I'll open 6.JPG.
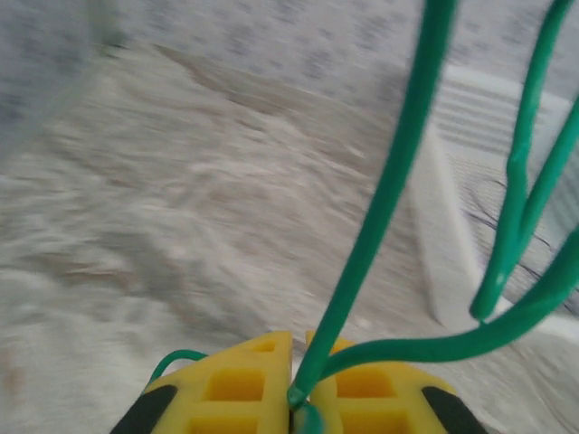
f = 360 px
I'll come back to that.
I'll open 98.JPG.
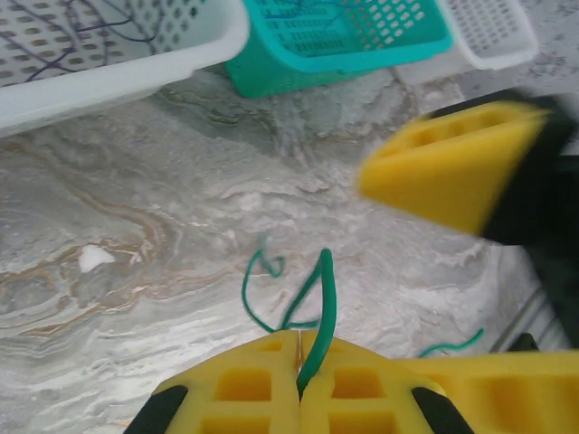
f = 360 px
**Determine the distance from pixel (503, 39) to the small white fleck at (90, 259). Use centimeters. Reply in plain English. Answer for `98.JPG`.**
I'd say 64.3cm.

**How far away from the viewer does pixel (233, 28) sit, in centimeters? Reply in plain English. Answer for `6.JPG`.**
About 49.6cm.

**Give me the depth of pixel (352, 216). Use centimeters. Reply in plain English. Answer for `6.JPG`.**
Approximately 39.2cm.

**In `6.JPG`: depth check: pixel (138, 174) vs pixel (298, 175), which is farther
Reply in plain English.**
It's pixel (298, 175).

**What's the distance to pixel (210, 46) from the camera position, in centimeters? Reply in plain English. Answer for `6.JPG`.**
Close to 52.2cm.

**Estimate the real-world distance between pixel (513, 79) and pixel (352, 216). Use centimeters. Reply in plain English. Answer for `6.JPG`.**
Around 32.0cm, point to point.

